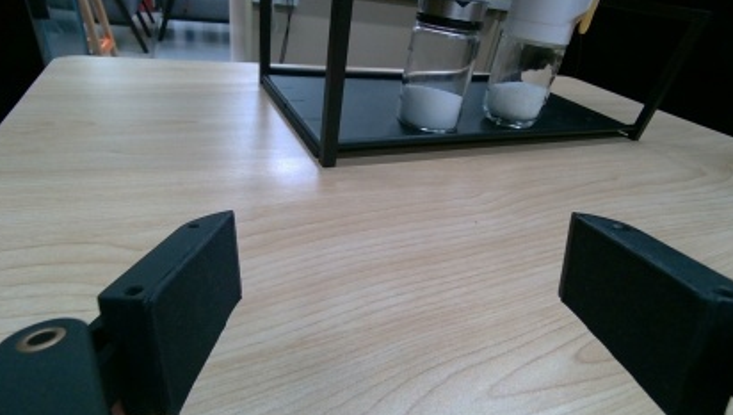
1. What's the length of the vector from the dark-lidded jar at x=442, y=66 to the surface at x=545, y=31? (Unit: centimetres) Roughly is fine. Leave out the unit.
10
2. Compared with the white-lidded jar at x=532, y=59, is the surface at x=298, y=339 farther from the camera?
Nope.
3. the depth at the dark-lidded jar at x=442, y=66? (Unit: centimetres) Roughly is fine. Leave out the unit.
31
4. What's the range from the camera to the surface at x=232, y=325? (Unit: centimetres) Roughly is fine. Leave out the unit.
16
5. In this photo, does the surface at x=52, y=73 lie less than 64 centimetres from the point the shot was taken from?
Yep.
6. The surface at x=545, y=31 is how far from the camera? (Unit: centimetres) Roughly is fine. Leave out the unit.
33
